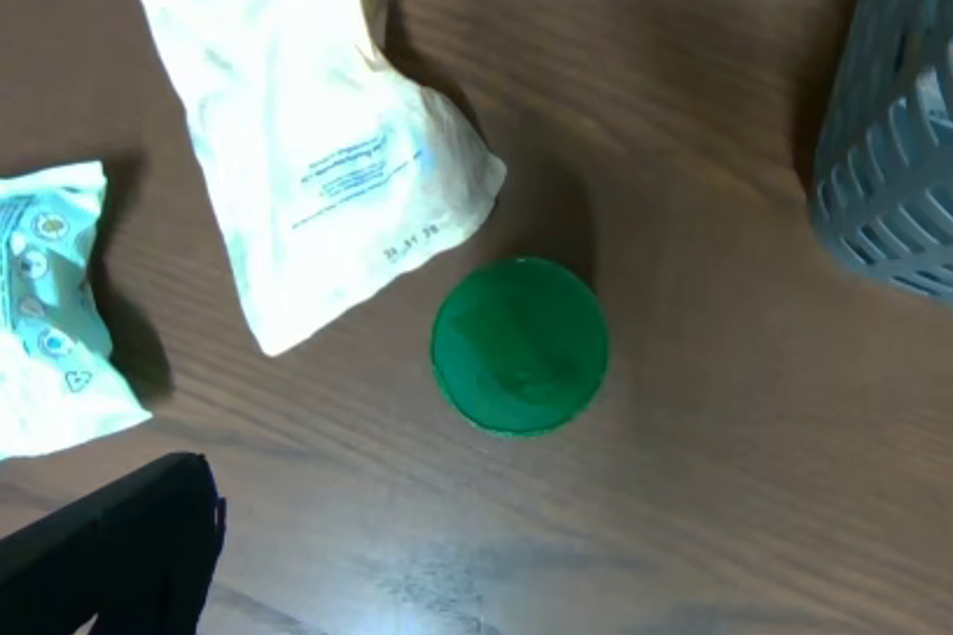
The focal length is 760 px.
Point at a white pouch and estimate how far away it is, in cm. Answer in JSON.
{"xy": [351, 171], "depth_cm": 32.9}
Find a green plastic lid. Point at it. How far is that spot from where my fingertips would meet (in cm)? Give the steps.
Where the fingertips would meet: at (585, 500), depth ≈ 9.5 cm
Green plastic lid: at (519, 328), depth ≈ 27.7 cm
Ahead = object depth - fingertip depth = 27.7 - 9.5 = 18.2 cm
Right of the fingertips ≈ -2.6 cm
Down from the fingertips ≈ 0.1 cm
Straight-line distance = sqrt(ahead^2 + right^2 + down^2) = sqrt(18.2^2 + (-2.6)^2 + 0.1^2) = 18.4 cm
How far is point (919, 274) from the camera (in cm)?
31.0
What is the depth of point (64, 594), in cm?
6.9
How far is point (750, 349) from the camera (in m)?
0.368
